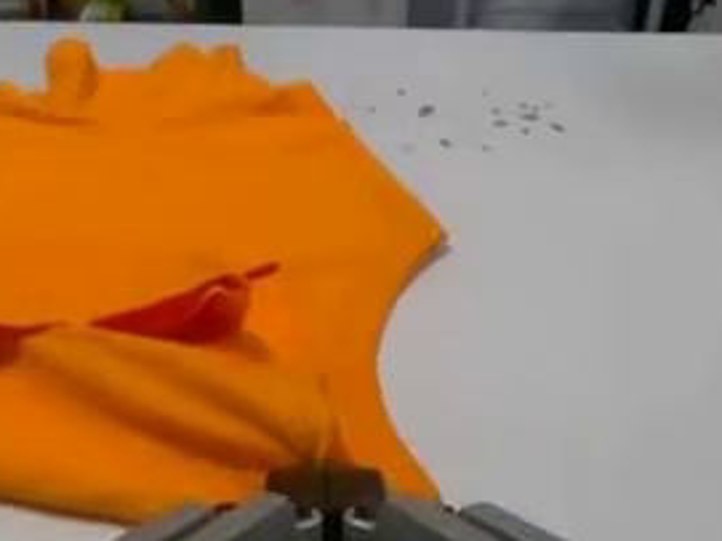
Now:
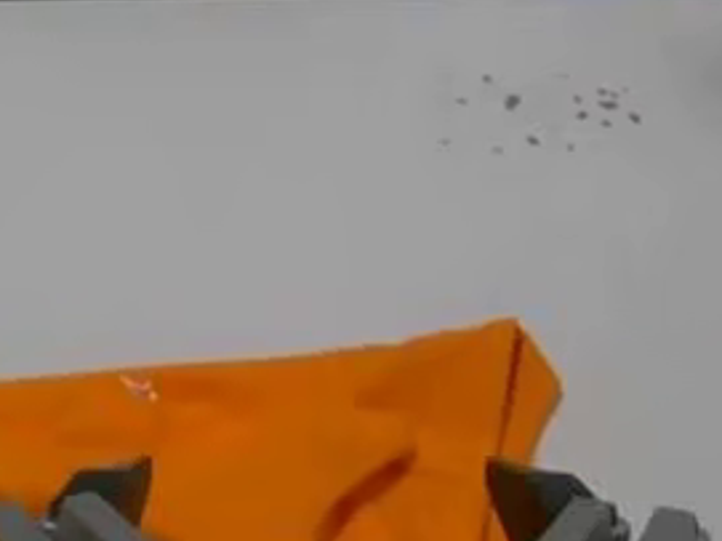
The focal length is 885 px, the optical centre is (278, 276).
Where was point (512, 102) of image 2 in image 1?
[426, 111]
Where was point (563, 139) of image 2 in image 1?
[477, 142]
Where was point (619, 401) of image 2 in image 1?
[526, 379]
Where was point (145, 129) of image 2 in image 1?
hidden
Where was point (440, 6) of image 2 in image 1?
[361, 37]
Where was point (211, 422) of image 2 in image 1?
[20, 390]
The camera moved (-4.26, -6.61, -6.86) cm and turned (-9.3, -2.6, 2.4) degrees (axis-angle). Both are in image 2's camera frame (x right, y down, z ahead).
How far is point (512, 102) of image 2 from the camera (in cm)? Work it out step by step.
In image 1: (426, 111)
Lens distortion: small
Corrected for the turn = (426, 111) rotated by (9.3, 2.6, -2.4) degrees = (465, -53)
Disparity in y = -53 − 102 = -155 px
Pixels from centre = -53 − 276 = -329 px
Depth = (focal length × move down − pixels from centre × move ahead) ÷ disparity = (885 × (-6.61) − (-329) × (-6.86)) ÷ (-155) = (-5849.85 − 2256.94) ÷ (-155) = -8106.79 ÷ (-155) = 52.3 cm
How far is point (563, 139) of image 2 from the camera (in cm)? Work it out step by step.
In image 1: (477, 142)
Lens distortion: small
Corrected for the turn = (477, 142) rotated by (9.3, 2.6, -2.4) degrees = (519, -22)
Disparity in y = -22 − 139 = -161 px
Pixels from centre = -22 − 276 = -298 px
Depth = (focal length × move down − pixels from centre × move ahead) ÷ disparity = (885 × (-6.61) − (-298) × (-6.86)) ÷ (-161) = (-5849.85 − 2044.28) ÷ (-161) = -7894.13 ÷ (-161) = 49.0 cm
